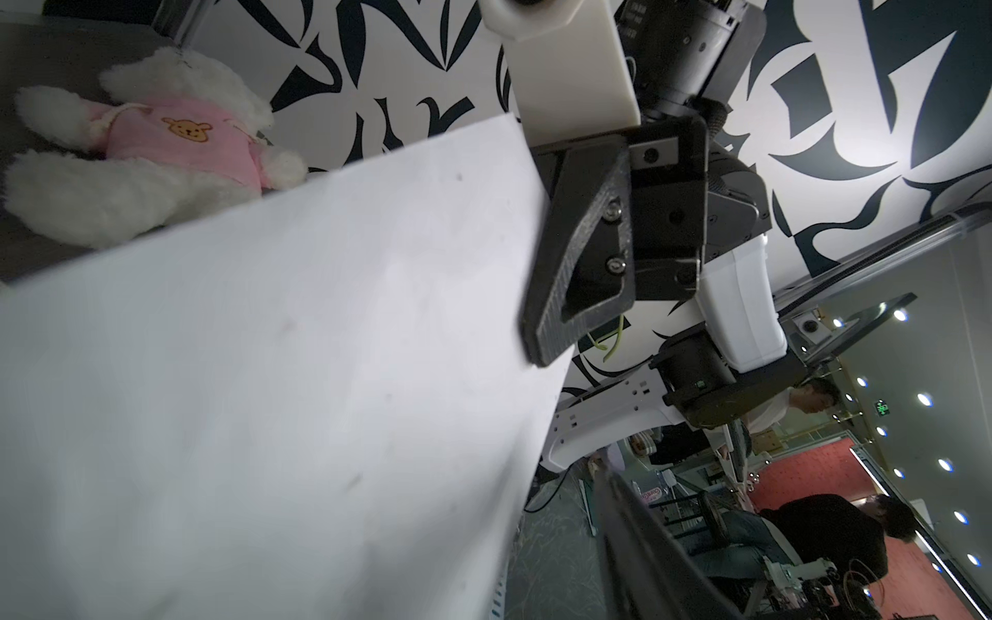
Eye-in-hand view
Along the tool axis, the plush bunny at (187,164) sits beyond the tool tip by 0.305 m.
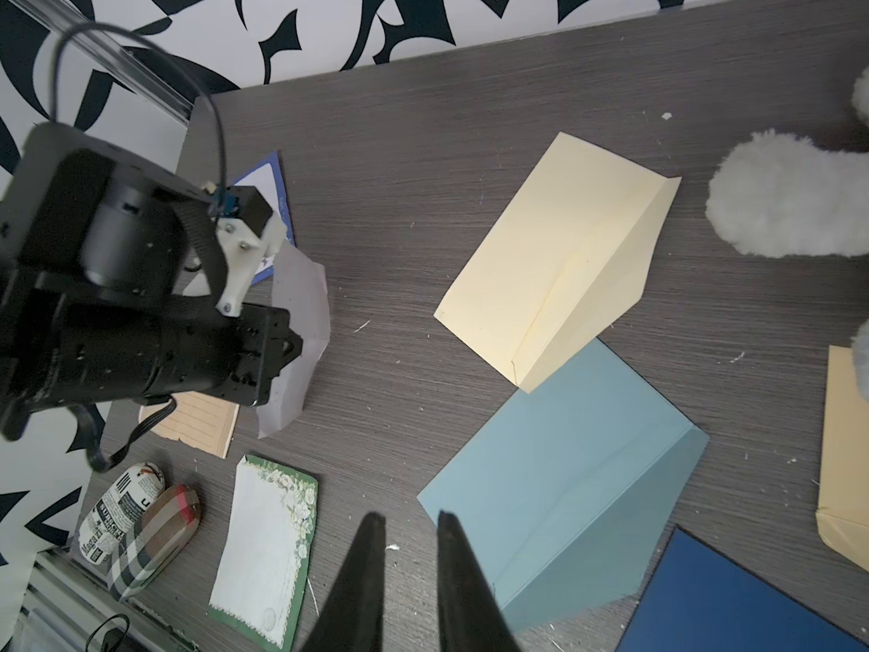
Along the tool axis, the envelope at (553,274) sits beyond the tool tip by 0.277 m.
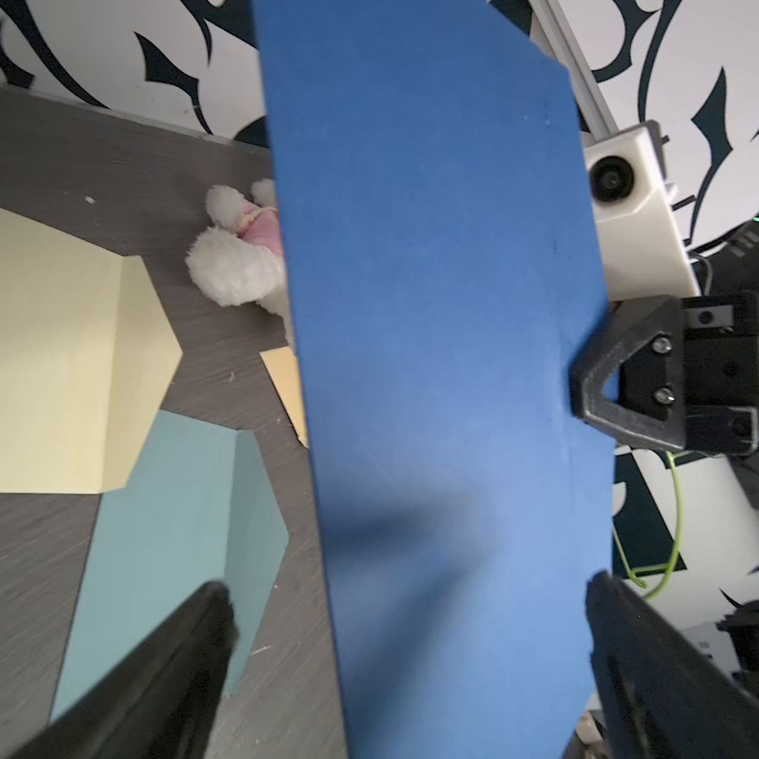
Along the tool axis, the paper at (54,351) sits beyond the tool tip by 0.249 m.
